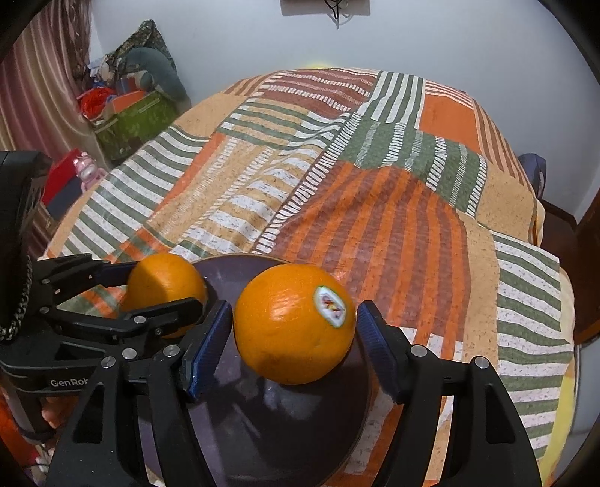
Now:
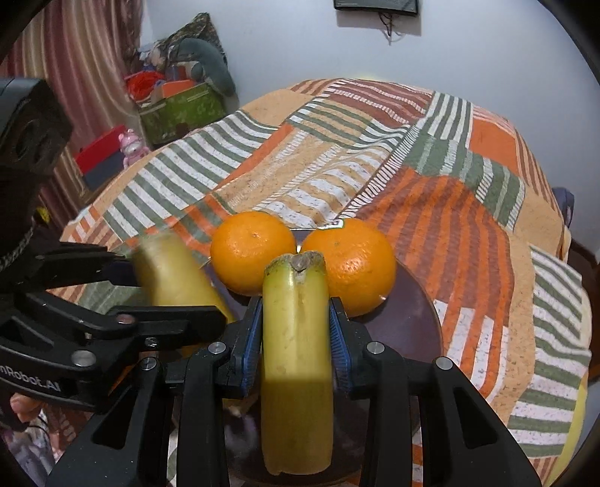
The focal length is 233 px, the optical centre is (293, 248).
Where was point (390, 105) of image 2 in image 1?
[329, 93]
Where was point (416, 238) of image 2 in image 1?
[348, 250]
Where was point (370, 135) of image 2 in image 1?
[306, 130]
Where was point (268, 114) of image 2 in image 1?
[200, 124]
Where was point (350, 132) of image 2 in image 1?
[284, 130]
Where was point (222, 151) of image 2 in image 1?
[156, 174]
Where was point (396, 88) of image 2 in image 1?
[338, 73]
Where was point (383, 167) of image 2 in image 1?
[314, 167]
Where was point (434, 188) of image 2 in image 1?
[372, 184]
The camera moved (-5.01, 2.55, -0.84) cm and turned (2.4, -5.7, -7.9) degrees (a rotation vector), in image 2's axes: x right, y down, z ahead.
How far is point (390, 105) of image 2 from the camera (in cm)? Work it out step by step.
Match in image 1: (329, 93)
Lens distortion: too large to triangulate
Depth by eye ≈ 35.3 cm
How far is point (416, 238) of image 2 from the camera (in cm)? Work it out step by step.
Match in image 1: (348, 250)
Lens distortion: too large to triangulate
Depth by eye ≈ 19.0 cm
